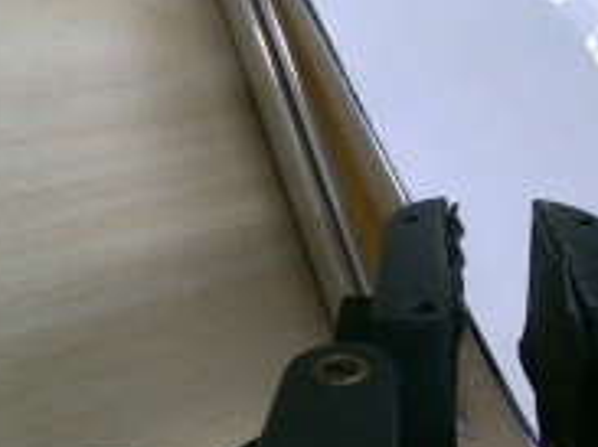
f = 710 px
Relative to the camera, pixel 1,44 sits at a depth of 13.4 centimeters.
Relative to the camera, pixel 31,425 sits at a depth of 11.5 centimeters.
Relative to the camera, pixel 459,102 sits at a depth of 18.4 centimeters.
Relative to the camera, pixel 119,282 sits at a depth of 12.9 centimeters.
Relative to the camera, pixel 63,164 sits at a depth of 13.2 centimeters.
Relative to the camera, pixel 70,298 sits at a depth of 12.5 centimeters.
